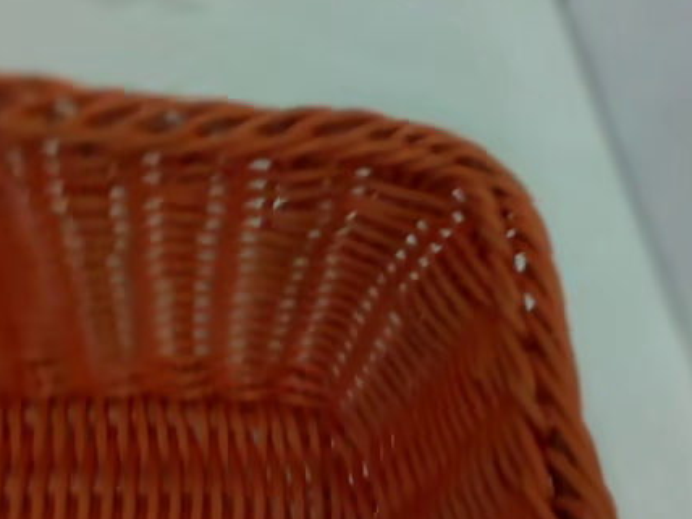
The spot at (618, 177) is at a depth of 16.9 in.
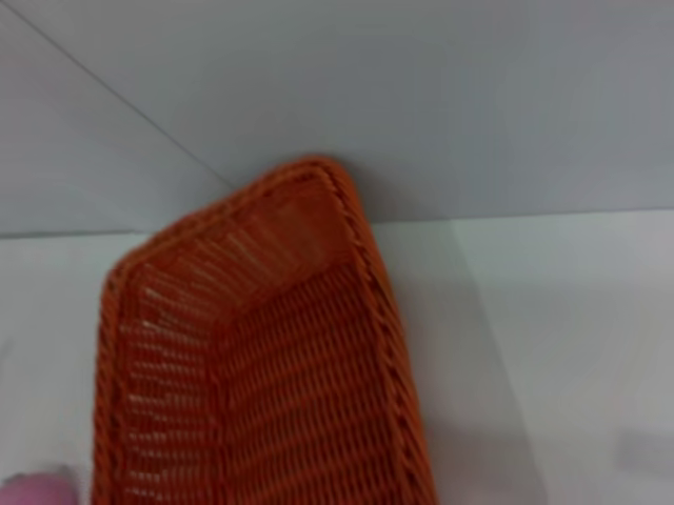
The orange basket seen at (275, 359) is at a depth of 17.9 in.
